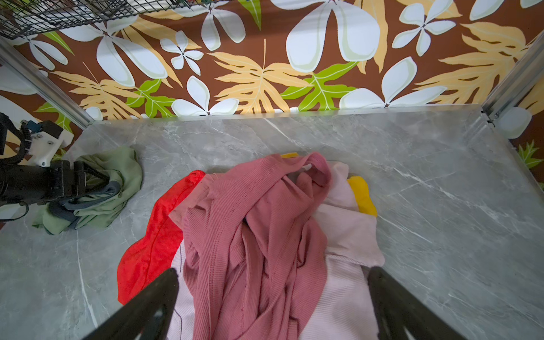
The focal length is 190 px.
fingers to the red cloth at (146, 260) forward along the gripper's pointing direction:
14.5 cm
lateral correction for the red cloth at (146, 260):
19.2 cm left
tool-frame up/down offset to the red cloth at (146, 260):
16.4 cm down
